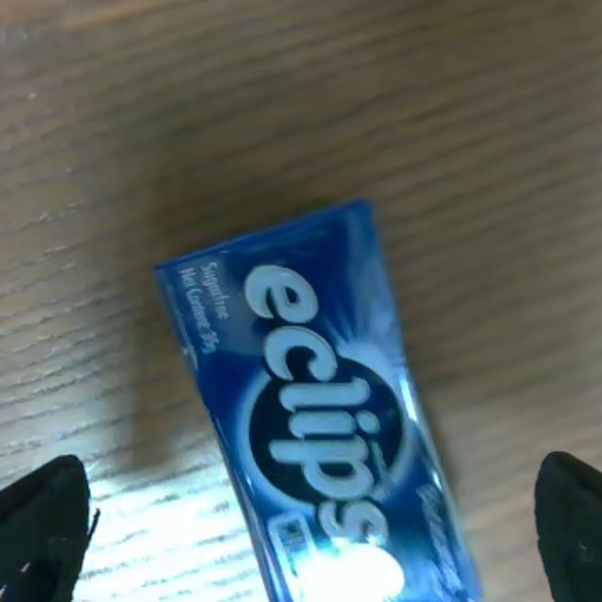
| fingertip-to-blue gum pack located at (310, 417) lateral offset | Right: 1 millimetre |
